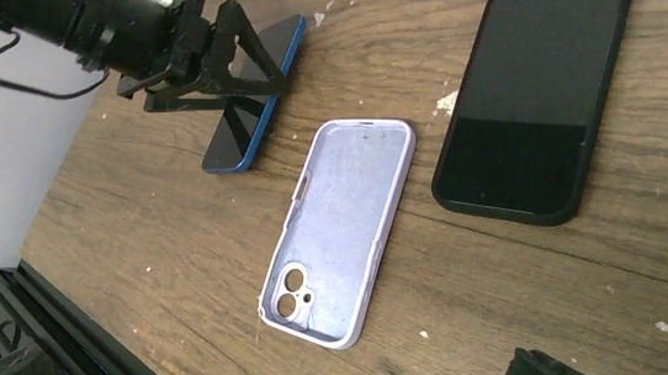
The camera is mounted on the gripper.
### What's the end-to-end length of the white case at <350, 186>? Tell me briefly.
Maybe 6.1 inches.

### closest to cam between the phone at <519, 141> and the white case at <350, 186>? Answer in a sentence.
The closer one is the phone.

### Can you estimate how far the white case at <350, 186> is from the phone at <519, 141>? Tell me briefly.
About 4.2 inches, straight-line.

